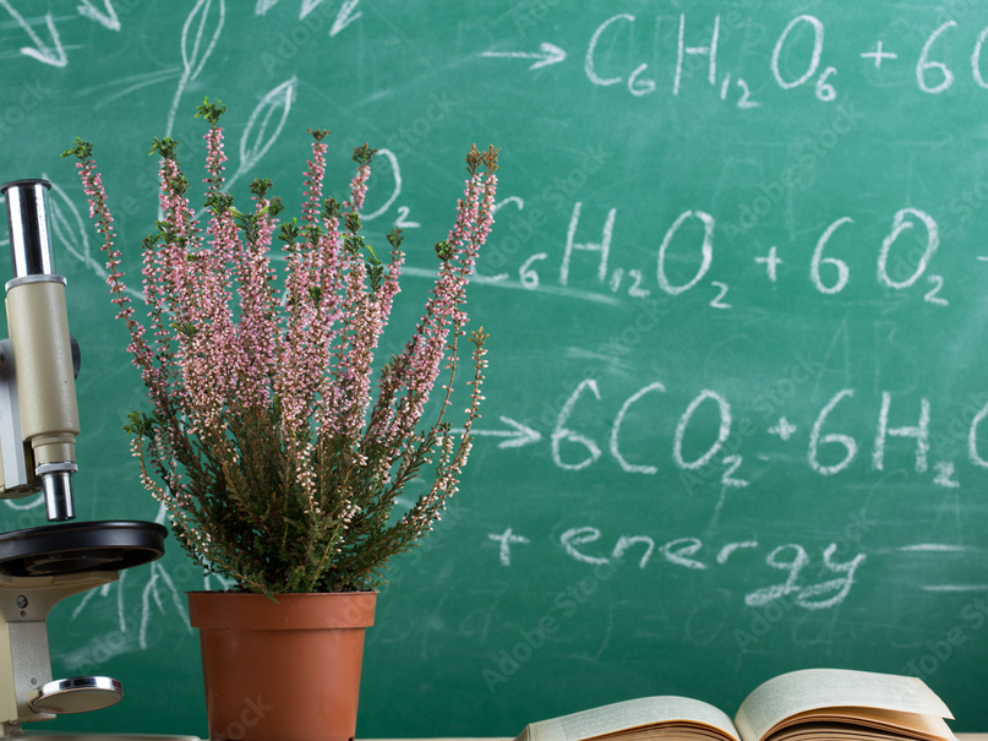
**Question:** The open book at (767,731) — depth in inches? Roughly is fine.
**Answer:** 30 inches

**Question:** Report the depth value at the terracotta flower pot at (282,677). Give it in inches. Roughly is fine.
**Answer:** 30 inches

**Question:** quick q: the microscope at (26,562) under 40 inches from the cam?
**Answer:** yep

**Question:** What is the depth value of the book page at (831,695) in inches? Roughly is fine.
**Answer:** 30 inches

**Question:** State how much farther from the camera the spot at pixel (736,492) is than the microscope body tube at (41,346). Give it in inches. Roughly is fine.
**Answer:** 12 inches

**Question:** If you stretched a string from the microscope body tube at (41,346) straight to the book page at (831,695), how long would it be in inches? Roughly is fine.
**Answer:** 18 inches

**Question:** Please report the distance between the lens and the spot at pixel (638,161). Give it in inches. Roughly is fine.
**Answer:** 41 inches

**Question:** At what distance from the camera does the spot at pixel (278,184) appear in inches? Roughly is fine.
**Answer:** 40 inches

